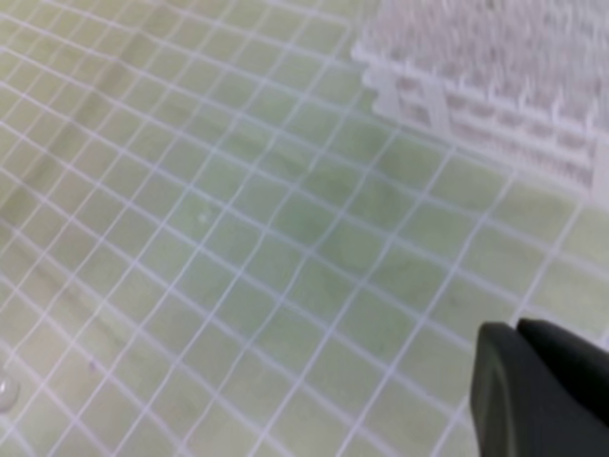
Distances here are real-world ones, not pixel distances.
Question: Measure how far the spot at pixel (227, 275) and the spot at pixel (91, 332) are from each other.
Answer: 5 in

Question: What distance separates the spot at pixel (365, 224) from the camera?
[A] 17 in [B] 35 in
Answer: [A]

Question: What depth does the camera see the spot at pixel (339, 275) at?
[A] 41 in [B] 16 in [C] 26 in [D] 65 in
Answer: [B]

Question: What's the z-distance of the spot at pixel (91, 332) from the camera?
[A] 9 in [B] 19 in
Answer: [B]

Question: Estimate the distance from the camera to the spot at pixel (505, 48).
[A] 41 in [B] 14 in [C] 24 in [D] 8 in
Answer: [B]

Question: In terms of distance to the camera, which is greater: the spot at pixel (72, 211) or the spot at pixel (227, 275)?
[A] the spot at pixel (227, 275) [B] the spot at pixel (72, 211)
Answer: [B]

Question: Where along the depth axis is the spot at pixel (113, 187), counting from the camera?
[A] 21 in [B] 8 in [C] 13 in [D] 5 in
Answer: [A]

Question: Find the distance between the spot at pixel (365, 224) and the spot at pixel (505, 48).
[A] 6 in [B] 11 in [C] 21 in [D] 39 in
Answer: [A]

